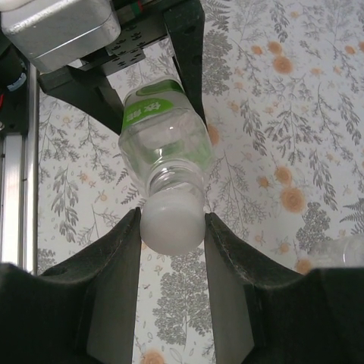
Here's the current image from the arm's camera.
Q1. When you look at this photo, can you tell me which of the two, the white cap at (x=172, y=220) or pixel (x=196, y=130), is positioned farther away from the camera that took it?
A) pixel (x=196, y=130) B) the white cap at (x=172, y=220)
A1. A) pixel (x=196, y=130)

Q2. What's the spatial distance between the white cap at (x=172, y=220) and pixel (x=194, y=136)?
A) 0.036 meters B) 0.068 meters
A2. B) 0.068 meters

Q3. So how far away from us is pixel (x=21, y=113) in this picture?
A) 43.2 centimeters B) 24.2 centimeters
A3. A) 43.2 centimeters

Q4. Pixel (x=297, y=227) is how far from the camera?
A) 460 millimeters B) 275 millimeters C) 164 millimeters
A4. A) 460 millimeters

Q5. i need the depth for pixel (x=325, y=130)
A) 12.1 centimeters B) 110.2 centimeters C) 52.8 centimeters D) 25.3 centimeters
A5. C) 52.8 centimeters

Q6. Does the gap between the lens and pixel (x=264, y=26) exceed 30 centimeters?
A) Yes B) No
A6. A) Yes

